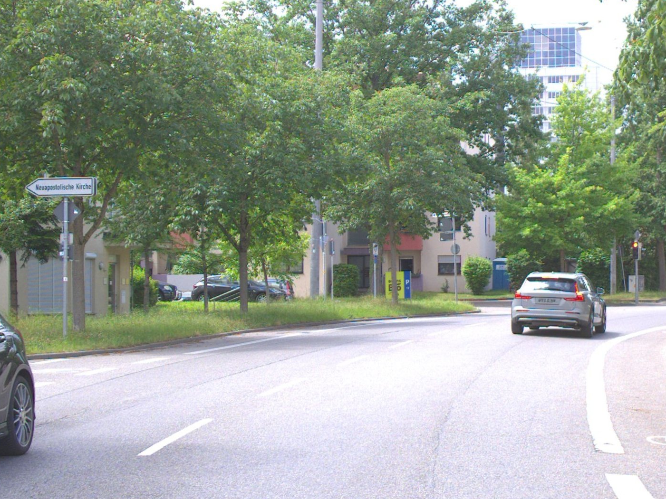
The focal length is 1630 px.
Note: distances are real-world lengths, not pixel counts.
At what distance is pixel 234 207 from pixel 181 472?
30.0 m

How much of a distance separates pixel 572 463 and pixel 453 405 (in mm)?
5215

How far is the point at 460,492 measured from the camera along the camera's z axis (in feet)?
37.2

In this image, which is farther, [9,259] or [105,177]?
[9,259]

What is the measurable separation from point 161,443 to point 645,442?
4.69 meters

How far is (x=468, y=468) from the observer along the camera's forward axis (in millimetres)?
12862

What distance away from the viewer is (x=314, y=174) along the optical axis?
1714 inches

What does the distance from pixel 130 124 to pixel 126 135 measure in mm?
4413

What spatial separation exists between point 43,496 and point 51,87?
85.0ft

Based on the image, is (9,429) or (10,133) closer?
(9,429)

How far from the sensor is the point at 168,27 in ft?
105

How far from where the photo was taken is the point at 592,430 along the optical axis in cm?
1640

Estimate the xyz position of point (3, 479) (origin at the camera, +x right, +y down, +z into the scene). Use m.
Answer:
(-2.39, 1.66, 11.85)

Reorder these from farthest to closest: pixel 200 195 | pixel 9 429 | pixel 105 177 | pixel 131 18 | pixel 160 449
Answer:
pixel 200 195 > pixel 105 177 > pixel 131 18 > pixel 160 449 > pixel 9 429

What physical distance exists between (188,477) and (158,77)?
23314 millimetres

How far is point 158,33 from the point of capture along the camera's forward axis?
105 ft

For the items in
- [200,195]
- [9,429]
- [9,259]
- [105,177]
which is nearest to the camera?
[9,429]

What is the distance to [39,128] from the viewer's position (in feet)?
112

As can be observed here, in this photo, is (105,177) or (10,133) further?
(105,177)

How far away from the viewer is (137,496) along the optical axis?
10.9 meters

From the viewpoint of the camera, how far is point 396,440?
48.2 ft

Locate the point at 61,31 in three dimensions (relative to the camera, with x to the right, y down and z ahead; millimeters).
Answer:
(-5131, -4092, 30887)

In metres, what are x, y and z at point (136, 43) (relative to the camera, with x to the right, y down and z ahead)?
(-3.84, -4.00, 31.89)
